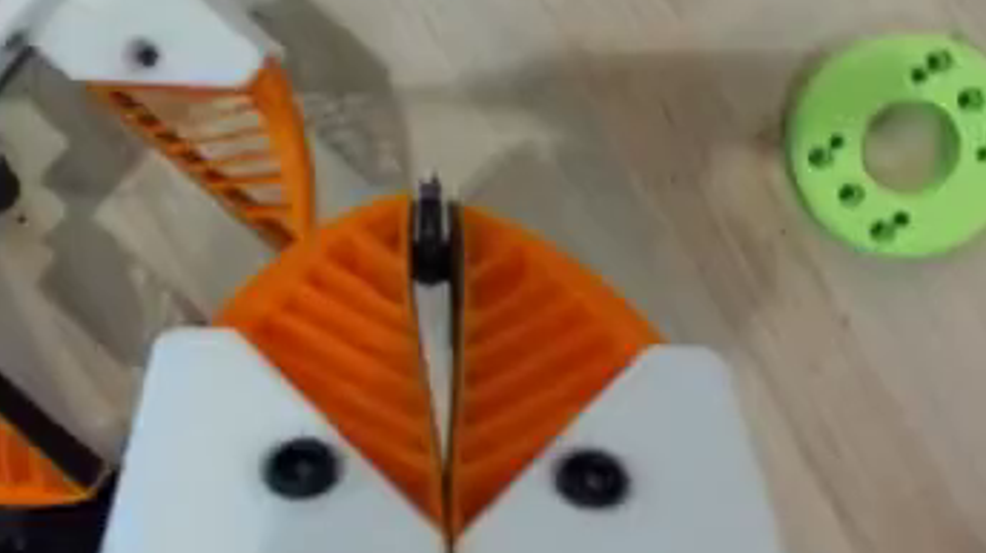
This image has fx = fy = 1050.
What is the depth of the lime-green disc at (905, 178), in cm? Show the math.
Physical size ≈ 8.7 cm
Edge pixels: (905, 35), (905, 256)
Apparent size = 256 − 35 = 221 px
Distance from the camera = focal length × physical size / apparent size = 1050 × 8.7 / 221 = 41.3 cm
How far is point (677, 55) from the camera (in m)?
0.44
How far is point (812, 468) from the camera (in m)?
0.45
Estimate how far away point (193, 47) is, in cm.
27.8
